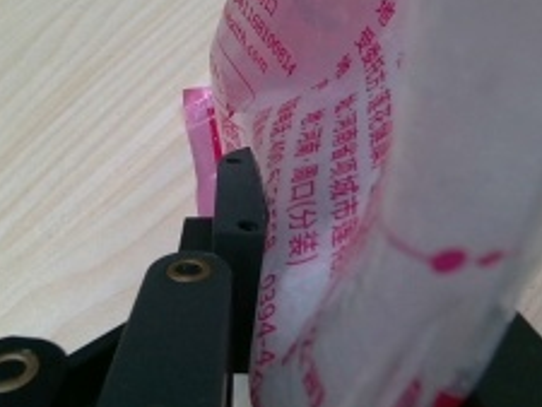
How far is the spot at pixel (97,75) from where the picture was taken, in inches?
8.3in
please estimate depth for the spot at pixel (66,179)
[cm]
18.7cm
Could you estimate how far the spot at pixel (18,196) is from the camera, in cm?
18.6cm
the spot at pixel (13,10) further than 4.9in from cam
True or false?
True
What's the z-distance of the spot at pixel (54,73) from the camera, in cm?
21.5cm
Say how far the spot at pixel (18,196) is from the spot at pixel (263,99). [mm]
113mm
